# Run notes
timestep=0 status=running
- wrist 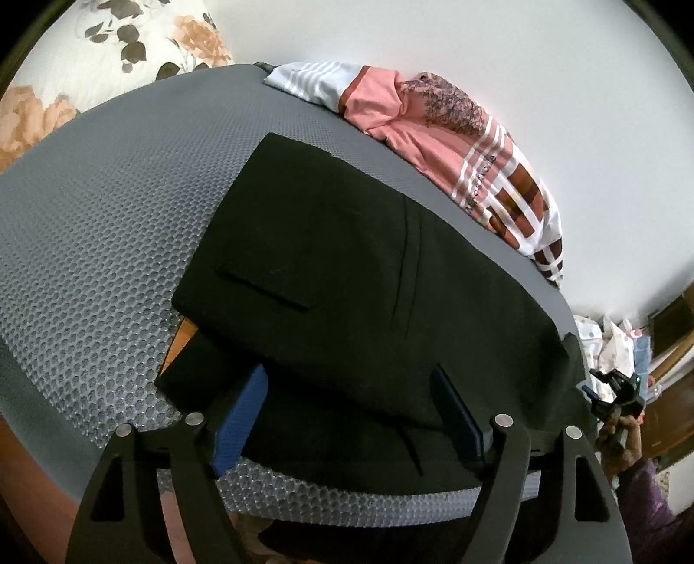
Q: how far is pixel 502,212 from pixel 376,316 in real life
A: 49.5 centimeters.
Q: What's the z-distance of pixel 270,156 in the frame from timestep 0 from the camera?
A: 15.1 centimeters.
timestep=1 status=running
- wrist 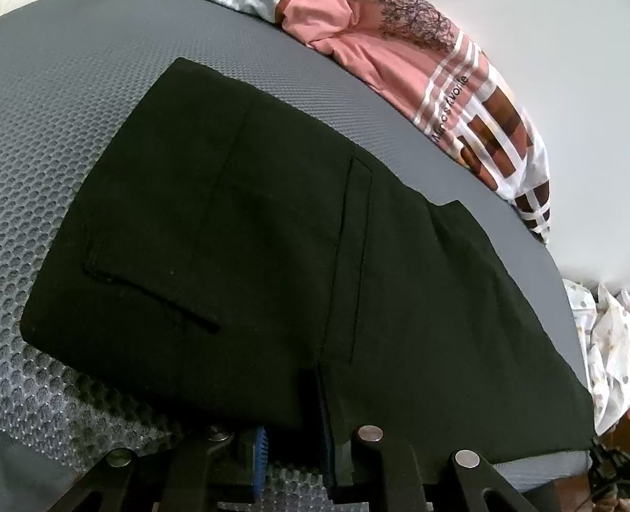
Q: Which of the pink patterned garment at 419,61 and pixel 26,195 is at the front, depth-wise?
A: Pixel 26,195.
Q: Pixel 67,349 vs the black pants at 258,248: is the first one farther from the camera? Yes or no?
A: No.
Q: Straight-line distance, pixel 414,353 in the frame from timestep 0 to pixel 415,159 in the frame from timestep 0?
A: 40.9 centimeters.
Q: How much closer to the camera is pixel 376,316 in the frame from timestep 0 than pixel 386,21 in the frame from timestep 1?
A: 24.9 centimeters.
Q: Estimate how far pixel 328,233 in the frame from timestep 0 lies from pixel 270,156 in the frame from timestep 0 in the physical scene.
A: 6.8 centimeters.
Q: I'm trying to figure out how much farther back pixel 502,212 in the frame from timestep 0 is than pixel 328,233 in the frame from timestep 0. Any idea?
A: 33.1 centimeters.
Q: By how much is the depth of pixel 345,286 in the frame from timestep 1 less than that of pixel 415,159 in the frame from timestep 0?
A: 28.8 centimeters.
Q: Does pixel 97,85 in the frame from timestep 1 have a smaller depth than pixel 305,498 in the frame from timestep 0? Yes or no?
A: No.
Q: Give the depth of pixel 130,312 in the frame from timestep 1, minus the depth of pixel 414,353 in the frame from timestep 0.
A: -6.7 centimeters.
